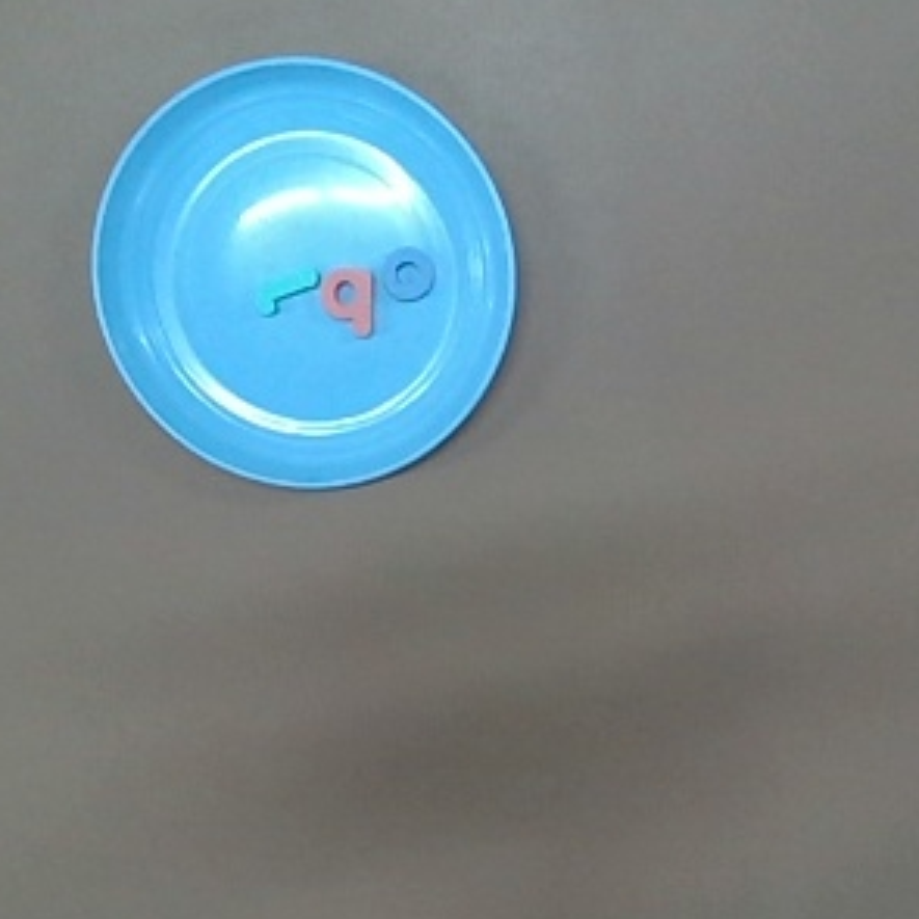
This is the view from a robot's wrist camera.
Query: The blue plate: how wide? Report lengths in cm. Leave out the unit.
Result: 19.7
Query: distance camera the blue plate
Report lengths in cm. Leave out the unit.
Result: 58.1
